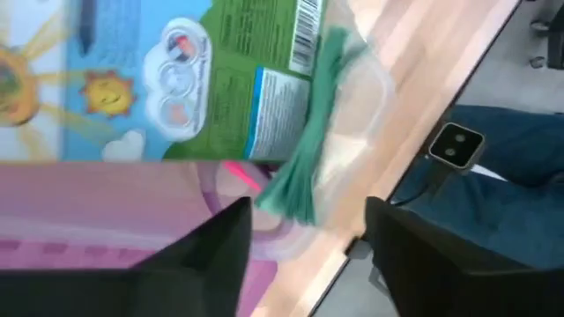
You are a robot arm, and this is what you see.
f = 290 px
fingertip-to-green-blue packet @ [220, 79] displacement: 3.0 centimeters left, then 4.9 centimeters up, then 0.2 centimeters back
